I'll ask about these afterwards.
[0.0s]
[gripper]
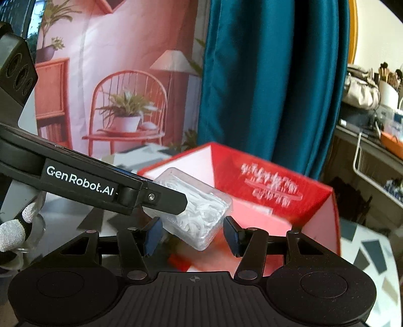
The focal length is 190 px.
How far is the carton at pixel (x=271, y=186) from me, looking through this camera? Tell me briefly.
It's 38.1 centimetres away.
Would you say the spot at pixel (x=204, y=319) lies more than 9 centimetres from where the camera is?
no
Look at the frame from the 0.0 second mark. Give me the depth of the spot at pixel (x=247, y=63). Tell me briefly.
Roughly 40.8 centimetres from the viewpoint.
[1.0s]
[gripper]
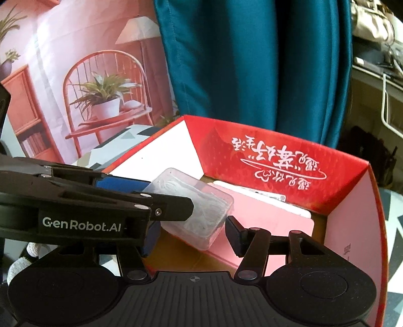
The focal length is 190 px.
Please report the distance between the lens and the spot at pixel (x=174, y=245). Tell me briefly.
About 24.8 centimetres.
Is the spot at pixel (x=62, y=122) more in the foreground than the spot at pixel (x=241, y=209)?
no
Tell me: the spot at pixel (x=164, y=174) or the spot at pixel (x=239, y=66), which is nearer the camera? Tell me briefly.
The spot at pixel (x=164, y=174) is in front.
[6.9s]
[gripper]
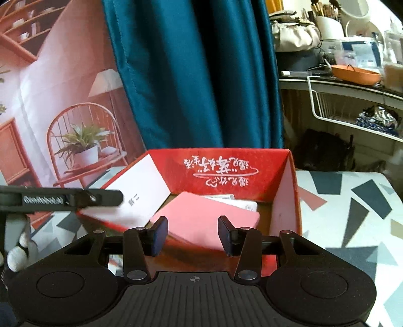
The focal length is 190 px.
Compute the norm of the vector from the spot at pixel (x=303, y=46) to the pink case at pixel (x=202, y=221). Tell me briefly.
roughly 55.8 centimetres
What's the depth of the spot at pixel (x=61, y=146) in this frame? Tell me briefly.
Maybe 79.3 centimetres.
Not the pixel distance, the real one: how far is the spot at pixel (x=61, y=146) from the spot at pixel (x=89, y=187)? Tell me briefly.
roughly 40.8 centimetres
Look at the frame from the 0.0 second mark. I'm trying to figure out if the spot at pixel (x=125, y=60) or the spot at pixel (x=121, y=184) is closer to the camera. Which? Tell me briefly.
Looks like the spot at pixel (x=121, y=184).
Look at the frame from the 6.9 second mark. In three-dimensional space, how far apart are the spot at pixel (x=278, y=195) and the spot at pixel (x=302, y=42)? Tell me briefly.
45.8 centimetres
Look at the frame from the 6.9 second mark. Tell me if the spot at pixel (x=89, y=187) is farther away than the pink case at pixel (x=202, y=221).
yes
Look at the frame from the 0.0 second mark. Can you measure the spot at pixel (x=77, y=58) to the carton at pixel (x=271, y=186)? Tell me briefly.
Somewhere around 98.9 centimetres.
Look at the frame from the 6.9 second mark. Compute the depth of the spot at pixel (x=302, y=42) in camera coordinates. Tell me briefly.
It's about 37.4 centimetres away.
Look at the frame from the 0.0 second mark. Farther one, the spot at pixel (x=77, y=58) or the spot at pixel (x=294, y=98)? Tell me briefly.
The spot at pixel (x=77, y=58), I'd say.
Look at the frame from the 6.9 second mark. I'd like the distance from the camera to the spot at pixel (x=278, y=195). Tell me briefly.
The camera is 31.3 centimetres from the spot at pixel (x=278, y=195).
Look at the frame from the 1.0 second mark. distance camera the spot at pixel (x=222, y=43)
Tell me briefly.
Looks like 28.9 centimetres.
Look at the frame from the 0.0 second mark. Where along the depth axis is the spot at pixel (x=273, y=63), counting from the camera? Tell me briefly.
I'd estimate 37.0 centimetres.
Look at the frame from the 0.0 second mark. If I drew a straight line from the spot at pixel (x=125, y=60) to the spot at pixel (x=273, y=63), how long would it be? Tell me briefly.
Estimated: 72.9 centimetres.
